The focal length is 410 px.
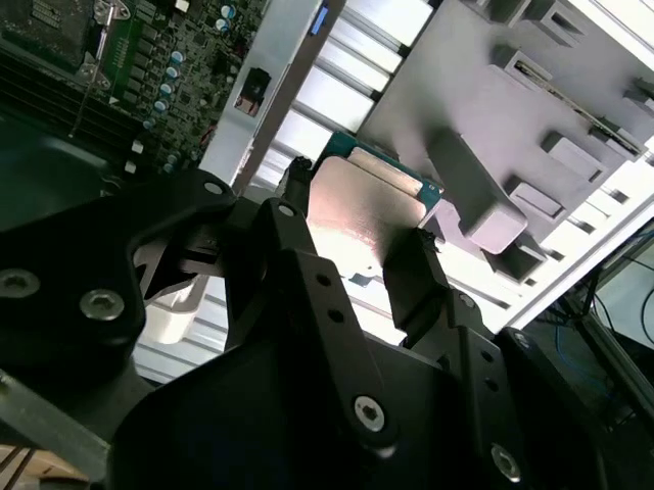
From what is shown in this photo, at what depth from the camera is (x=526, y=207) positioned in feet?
1.255

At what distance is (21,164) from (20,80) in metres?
0.070

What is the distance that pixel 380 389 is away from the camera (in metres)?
0.067

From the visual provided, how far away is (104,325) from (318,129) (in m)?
0.311

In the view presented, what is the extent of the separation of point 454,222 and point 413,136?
0.322 feet

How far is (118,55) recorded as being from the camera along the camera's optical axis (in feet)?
0.982

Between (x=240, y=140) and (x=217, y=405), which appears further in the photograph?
(x=240, y=140)

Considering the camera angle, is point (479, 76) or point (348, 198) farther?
point (479, 76)

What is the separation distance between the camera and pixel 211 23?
0.288 m

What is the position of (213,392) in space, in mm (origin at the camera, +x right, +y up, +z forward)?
(-17, -23, 62)

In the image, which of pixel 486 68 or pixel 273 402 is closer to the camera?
pixel 273 402

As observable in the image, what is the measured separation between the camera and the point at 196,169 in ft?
0.360

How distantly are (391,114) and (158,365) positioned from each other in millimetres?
425

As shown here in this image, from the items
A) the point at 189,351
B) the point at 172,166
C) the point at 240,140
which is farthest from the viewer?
the point at 189,351

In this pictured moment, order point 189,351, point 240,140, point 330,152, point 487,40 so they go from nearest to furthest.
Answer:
point 330,152 < point 240,140 < point 487,40 < point 189,351

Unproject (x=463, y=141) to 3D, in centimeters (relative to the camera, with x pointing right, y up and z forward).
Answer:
(11.1, 8.2, 32.5)

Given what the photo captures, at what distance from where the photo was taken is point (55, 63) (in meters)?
0.301

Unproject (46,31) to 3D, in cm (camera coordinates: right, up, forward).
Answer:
(-20.1, 15.3, 28.9)

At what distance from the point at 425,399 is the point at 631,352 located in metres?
1.986

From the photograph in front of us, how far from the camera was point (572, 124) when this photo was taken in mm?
338

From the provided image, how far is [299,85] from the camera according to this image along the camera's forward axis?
31.5 centimetres

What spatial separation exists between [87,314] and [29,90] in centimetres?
34.3

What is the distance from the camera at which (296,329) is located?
77 mm
